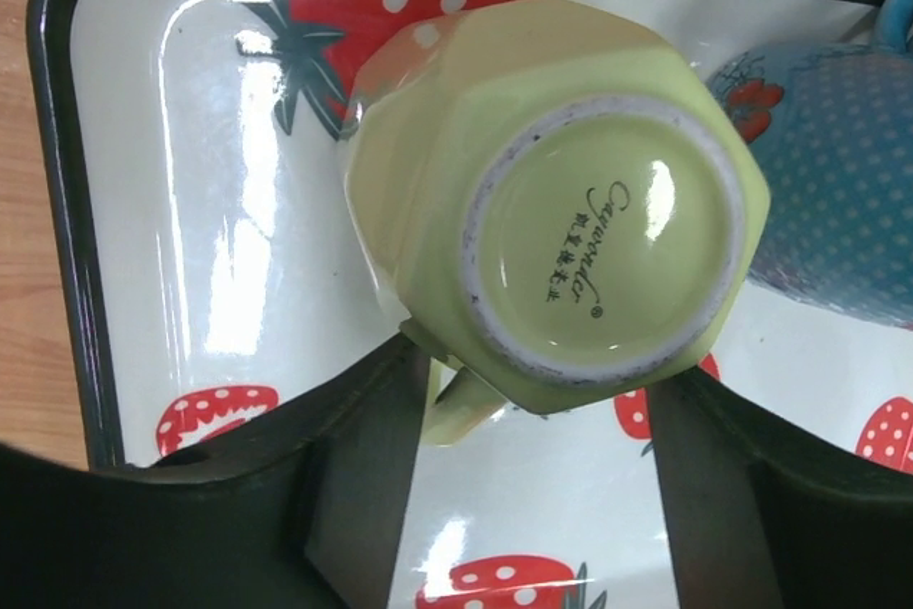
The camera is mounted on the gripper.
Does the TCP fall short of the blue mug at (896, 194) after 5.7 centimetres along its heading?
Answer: No
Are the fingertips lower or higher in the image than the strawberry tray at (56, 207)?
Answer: Lower
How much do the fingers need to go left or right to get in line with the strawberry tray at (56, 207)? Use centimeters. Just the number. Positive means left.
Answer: 12.5
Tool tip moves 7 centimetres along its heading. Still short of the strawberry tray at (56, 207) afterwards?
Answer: No
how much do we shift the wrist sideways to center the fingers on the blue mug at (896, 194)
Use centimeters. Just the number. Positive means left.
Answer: -8.3
